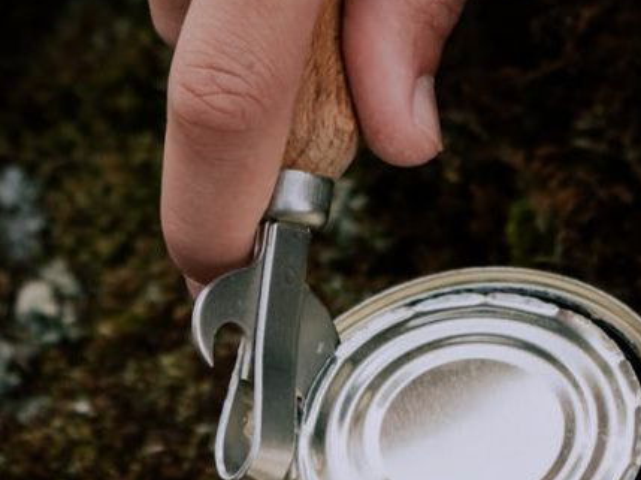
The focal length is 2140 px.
- Find how much deeper the rock at (x=50, y=305) is than the can opener at (x=283, y=275) in this image.
(A) 6.4in (B) 13.2in
- A
- For this image, determine the depth of the tin can at (x=487, y=456).
(A) 15.5in (B) 4.2in (C) 29.8in (D) 8.1in
- A
- Please give distance of the tin can at (x=487, y=456) from the can opener at (x=283, y=275).
(A) 3.4in (B) 2.0in
- B
- Can you tell me whether the point at (x=168, y=446) or the point at (x=383, y=334) is closer to the camera?
(A) the point at (x=383, y=334) (B) the point at (x=168, y=446)
- A
- Please give distance of the rock at (x=50, y=305) from the point at (x=9, y=160).
(A) 2.7in (B) 1.4in
- A
- Estimate how far from the lens the point at (x=486, y=117) is.
(A) 7.6in (B) 22.0in (C) 12.9in (D) 37.3in
- B
